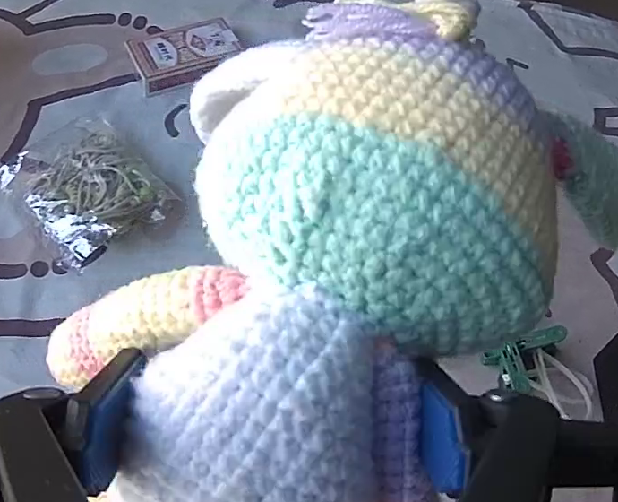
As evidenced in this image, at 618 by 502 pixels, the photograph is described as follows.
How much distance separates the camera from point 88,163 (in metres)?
0.42

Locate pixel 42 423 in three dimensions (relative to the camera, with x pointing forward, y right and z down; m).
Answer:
(0.093, -0.040, 0.026)

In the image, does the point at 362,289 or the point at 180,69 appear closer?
the point at 362,289

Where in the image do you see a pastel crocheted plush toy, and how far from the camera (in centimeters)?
[373,217], 12.5 centimeters

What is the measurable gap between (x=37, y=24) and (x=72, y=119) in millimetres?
138

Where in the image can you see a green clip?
(522, 350)

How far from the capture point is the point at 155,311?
0.14m

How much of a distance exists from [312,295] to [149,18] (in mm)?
499

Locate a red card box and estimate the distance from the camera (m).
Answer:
(184, 52), 0.516 m

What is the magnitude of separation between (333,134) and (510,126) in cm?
3.9

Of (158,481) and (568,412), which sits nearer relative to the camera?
(158,481)

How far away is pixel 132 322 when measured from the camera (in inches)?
5.52

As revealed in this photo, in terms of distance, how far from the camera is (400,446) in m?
0.12

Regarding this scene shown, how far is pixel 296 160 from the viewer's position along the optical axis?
0.13 m

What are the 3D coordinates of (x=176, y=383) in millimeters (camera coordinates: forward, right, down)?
(118, -24, 24)

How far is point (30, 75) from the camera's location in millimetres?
510

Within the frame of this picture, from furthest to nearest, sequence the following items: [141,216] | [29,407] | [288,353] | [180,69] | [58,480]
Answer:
[180,69] → [141,216] → [288,353] → [29,407] → [58,480]

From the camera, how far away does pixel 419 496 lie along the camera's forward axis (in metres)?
0.12

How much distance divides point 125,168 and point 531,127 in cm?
32.9

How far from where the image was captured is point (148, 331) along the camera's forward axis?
0.14 m
